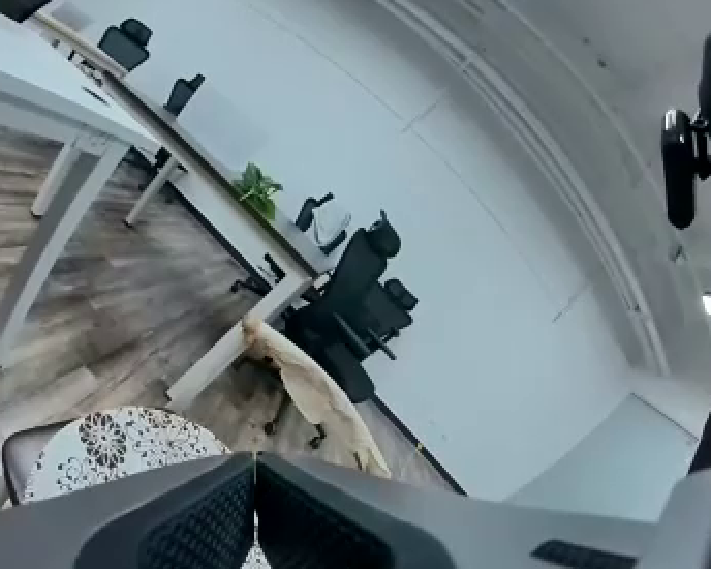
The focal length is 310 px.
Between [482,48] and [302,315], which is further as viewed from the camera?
[482,48]

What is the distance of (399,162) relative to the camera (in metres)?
2.986

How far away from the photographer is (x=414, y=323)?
3133 mm

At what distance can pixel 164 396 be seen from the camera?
98.7 cm

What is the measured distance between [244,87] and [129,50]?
3.962 ft

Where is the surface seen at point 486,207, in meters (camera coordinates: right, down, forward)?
(1.286, -0.728, 3.100)

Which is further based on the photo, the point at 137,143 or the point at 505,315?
the point at 505,315

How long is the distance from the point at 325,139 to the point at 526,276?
2.359 meters

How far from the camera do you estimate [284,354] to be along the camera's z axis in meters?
0.511

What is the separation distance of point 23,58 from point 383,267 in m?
1.885

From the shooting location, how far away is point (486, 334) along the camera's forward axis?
3212 millimetres

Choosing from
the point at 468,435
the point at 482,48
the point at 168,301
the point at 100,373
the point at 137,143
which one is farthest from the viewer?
the point at 468,435

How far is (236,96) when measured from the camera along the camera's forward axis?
8.985 feet

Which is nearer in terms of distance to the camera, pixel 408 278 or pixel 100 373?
pixel 100 373

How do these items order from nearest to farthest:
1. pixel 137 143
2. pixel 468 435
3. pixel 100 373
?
1. pixel 137 143
2. pixel 100 373
3. pixel 468 435

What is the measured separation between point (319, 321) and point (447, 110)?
2.619 meters

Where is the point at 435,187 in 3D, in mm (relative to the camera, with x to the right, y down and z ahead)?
(775, -910, 3039)

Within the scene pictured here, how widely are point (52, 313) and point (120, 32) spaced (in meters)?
3.001

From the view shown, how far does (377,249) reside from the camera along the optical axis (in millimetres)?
1825

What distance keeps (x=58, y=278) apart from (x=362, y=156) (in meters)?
2.689

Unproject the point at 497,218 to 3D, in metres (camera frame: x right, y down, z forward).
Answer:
(1.392, -0.634, 3.118)

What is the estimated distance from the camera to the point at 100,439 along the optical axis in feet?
1.004

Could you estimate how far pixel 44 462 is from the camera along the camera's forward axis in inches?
8.69
